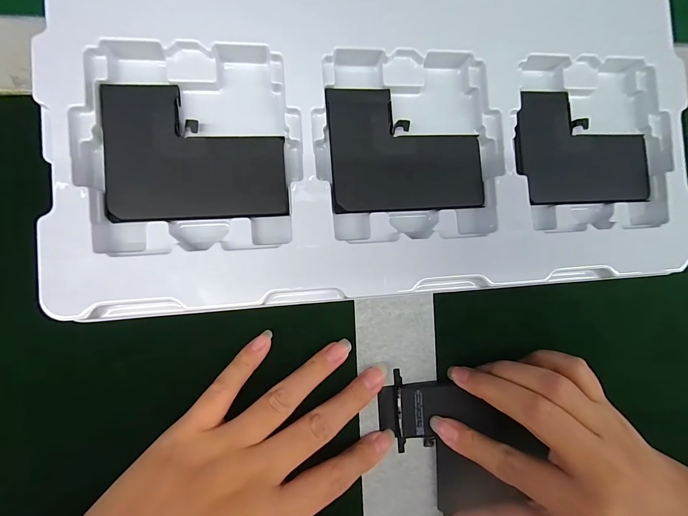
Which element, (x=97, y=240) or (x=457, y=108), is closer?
(x=97, y=240)

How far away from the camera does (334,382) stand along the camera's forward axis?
0.188 m

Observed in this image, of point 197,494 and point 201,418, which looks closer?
point 197,494

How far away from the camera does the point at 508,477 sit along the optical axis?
0.173 metres

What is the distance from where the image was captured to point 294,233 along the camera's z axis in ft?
0.470

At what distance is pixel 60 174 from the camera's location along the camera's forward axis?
0.425 feet

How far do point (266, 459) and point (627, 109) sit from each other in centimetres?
27.4

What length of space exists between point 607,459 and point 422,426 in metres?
0.090

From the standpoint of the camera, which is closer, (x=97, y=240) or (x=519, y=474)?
(x=97, y=240)

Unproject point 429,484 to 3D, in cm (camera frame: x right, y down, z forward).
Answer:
(5.4, 14.1, 19.9)

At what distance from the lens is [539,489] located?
165mm

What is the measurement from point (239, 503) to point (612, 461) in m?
0.179

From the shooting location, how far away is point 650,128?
178 mm

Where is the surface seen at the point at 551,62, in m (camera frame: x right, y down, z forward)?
(0.111, -0.105, 0.171)

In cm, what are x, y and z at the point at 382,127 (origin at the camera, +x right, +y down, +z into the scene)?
(1.9, -6.4, 15.8)

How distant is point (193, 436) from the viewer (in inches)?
6.13

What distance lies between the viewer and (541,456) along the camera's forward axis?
0.577ft

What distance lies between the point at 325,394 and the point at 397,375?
0.046 metres

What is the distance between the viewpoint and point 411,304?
20.0cm

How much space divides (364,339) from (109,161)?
0.158 m

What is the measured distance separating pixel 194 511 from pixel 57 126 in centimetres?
16.9
